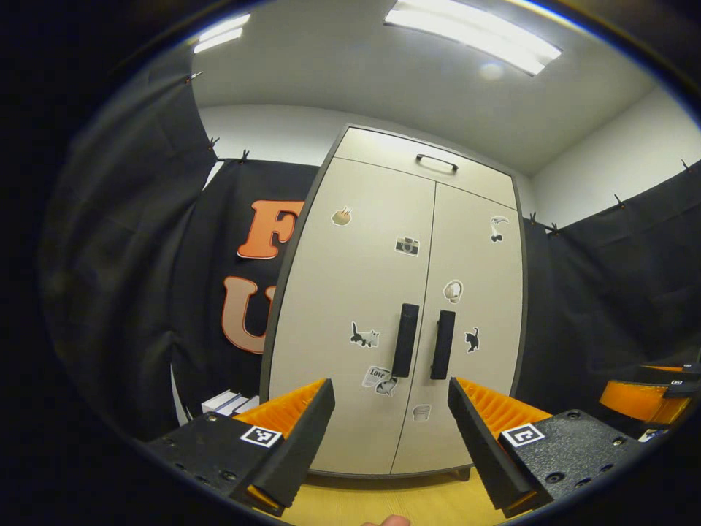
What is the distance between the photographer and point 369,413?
341 mm

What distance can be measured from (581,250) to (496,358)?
107.0 cm

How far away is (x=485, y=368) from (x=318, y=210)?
502mm

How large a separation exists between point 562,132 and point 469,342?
8.840 ft

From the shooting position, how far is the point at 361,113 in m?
2.104

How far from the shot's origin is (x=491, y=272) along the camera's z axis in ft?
1.442

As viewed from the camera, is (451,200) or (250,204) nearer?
(451,200)

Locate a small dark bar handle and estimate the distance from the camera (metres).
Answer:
[437, 162], 0.541 metres

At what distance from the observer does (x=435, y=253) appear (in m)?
0.447

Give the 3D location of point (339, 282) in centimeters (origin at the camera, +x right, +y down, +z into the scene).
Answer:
(-2.1, 3.9, 41.5)

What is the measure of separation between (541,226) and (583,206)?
107.1 centimetres

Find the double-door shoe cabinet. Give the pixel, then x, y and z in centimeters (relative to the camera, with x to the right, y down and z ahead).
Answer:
(395, 306), at (8.0, 8.9, 40.9)

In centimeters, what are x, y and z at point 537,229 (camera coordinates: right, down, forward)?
(106.9, -23.5, 102.1)

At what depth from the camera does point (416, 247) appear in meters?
0.449

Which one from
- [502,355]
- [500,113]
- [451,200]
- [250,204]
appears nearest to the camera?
[502,355]

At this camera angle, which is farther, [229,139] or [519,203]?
[229,139]

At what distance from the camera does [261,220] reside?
97.7 centimetres

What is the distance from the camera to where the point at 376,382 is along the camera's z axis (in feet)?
1.190

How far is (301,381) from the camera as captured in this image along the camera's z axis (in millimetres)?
350
